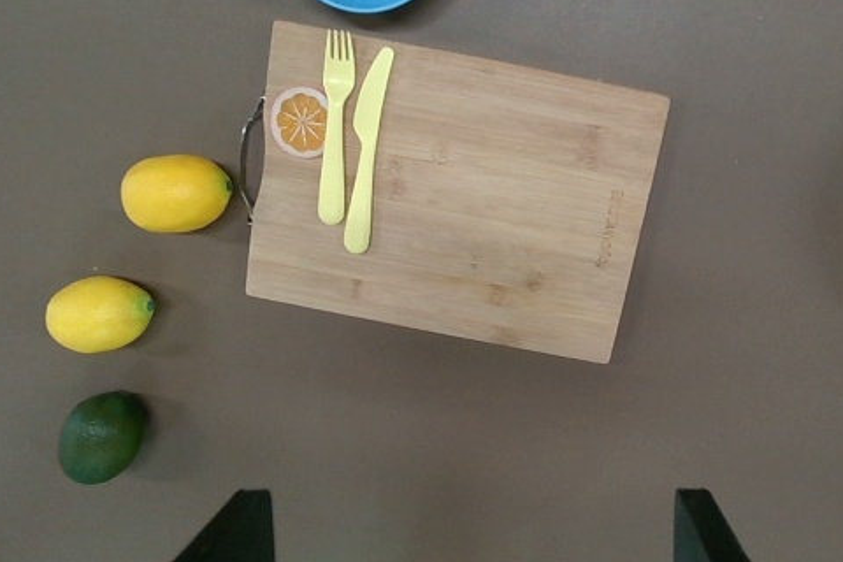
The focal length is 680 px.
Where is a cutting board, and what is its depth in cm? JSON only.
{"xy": [515, 169], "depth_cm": 57.1}
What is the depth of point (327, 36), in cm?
54.7
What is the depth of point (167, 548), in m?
0.672
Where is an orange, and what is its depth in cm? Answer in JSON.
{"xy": [299, 115], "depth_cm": 56.1}
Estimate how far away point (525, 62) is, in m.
0.564
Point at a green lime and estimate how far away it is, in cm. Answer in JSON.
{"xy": [104, 427], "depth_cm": 59.4}
